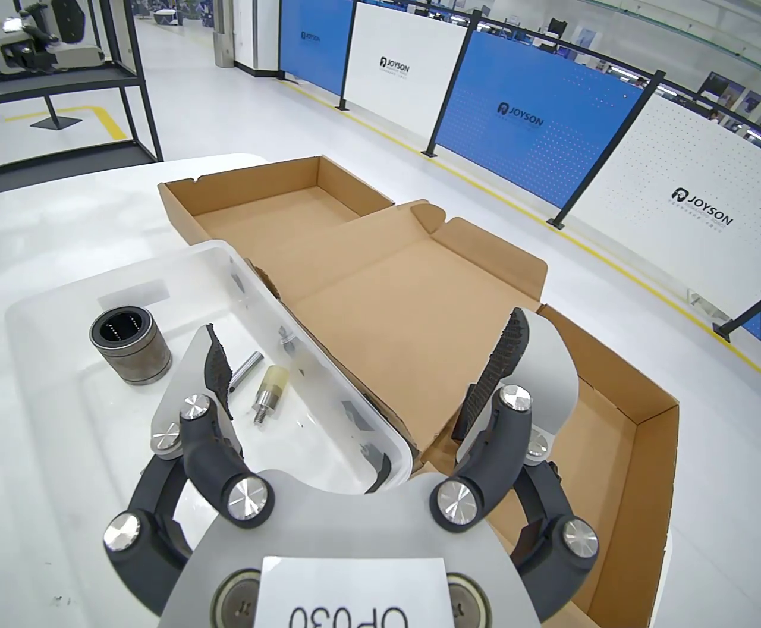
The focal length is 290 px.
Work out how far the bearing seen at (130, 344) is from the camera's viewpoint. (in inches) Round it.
The camera is 10 in from the bearing seen at (130, 344).
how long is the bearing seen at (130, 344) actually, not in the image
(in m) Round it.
0.08 m, roughly.
